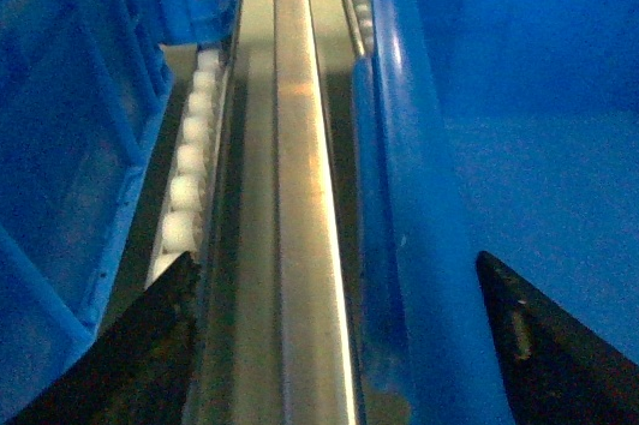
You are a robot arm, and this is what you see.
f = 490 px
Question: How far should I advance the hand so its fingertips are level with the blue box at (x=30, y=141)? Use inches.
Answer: About 5.1 in.

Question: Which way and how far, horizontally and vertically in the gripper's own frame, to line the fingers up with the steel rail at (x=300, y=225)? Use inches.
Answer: Left 0.1 in / down 4.7 in.

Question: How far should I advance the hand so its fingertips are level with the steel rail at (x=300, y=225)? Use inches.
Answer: About 6.6 in.

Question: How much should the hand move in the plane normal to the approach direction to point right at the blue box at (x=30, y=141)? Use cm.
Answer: Left 13.3 cm / down 3.7 cm.

